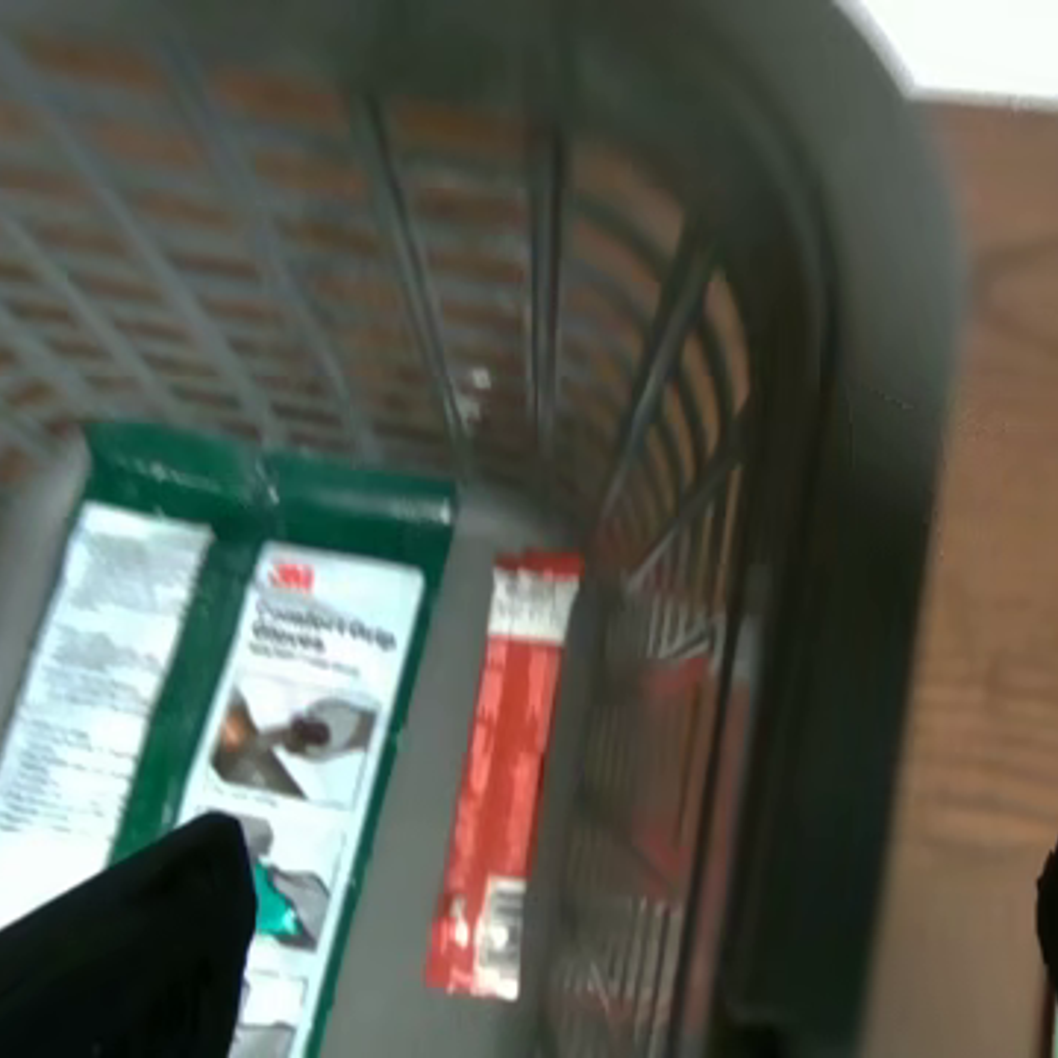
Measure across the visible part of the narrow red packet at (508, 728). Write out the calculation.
Real size ≈ 15.8 cm
Opposite edges: (469, 992), (535, 553)
Size in pixels = sqrt((535 - 469)^2 + (992 - 553)^2) = 444 px
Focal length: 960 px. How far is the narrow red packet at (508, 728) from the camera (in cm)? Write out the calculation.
Distance = focal length * real size / size in pixels = 960 * 15.8 / 444 = 34.2 cm
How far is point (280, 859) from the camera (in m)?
0.334
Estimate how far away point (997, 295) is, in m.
0.444
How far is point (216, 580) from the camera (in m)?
0.356
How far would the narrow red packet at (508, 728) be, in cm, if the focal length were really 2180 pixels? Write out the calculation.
Distance = focal length * real size / size in pixels = 2180 * 15.8 / 444 = 77.6 cm
